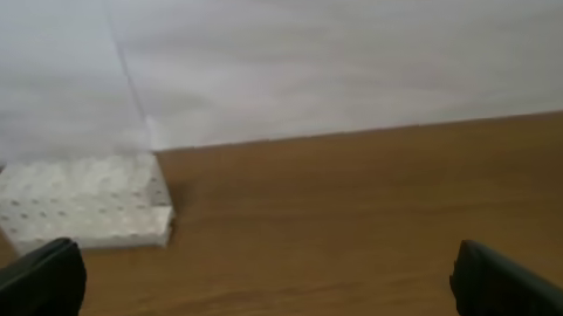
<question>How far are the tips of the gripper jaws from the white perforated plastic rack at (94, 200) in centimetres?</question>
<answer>About 35.8 centimetres.</answer>
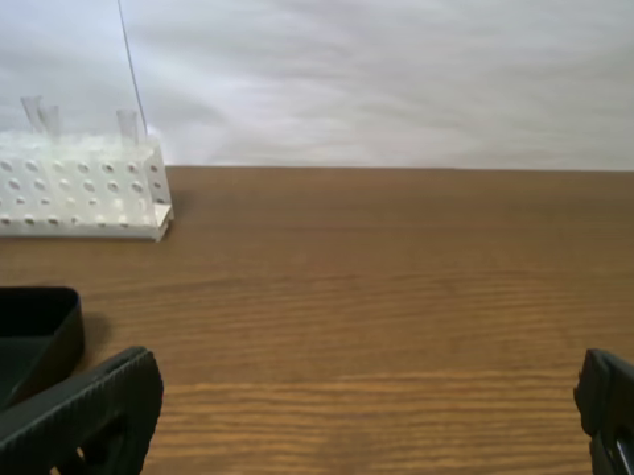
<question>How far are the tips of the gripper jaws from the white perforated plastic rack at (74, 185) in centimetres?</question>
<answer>About 42.9 centimetres.</answer>
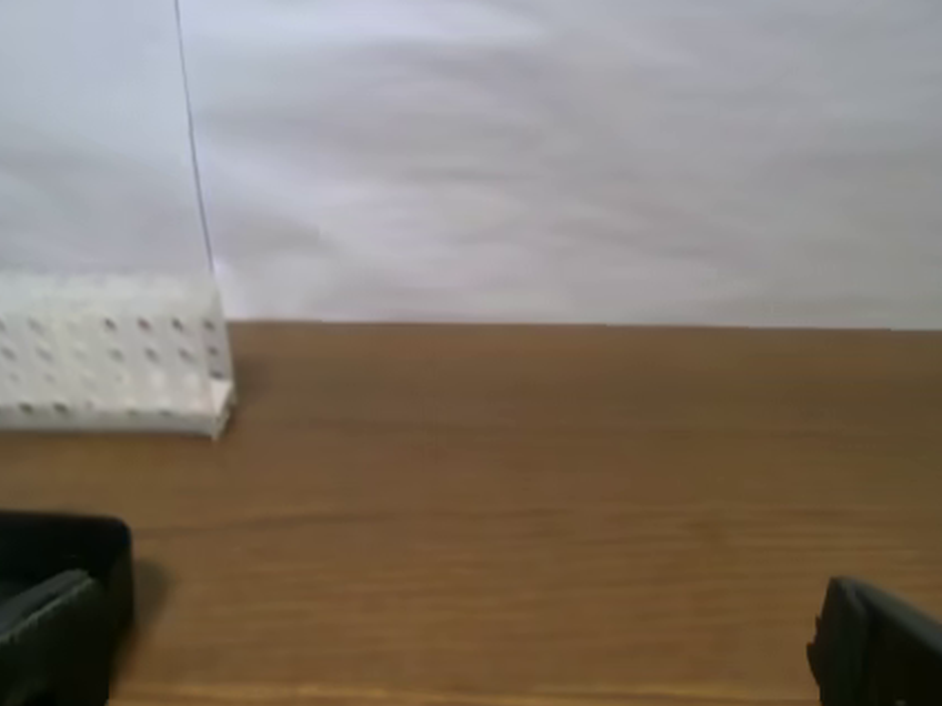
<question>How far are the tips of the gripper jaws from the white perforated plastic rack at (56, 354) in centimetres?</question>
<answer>About 43.1 centimetres.</answer>
